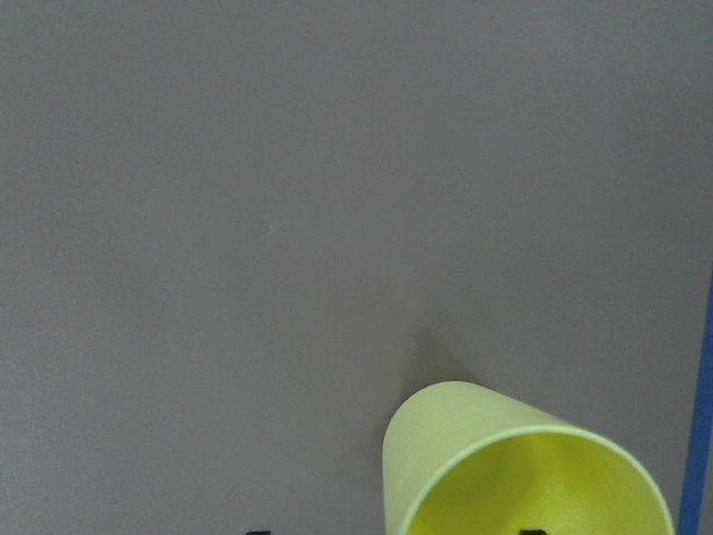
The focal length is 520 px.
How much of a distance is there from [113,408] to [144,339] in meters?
0.029

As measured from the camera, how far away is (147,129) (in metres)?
0.195

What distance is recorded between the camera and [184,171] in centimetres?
19.7

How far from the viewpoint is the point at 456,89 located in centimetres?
20.5

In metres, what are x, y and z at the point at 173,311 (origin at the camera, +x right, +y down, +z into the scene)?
(-0.070, 0.016, 0.198)

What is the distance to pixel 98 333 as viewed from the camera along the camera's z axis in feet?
0.644

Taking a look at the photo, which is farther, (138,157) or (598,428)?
(598,428)

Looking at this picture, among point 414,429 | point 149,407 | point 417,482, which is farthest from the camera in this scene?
point 149,407

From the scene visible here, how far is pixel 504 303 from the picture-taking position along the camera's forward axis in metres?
0.211

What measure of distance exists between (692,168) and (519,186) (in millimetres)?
75

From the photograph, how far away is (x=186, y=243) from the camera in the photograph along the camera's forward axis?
198 mm

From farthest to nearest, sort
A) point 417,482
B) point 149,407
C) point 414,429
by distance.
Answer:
point 149,407, point 414,429, point 417,482

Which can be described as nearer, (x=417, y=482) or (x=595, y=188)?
(x=417, y=482)

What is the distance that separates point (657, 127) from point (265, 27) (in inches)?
6.42

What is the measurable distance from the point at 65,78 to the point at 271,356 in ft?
0.423

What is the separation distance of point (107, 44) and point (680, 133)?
22.9 cm

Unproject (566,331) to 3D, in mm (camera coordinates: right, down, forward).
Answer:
(86, 25, 214)

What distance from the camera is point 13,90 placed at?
0.190 m

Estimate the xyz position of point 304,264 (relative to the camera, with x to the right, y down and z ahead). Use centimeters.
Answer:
(-2.0, -0.2, 20.2)

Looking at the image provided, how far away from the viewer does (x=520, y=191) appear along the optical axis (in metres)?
0.209

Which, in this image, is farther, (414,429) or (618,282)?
(618,282)

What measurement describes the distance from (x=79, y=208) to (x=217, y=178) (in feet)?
0.172

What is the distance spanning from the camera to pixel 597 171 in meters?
0.212
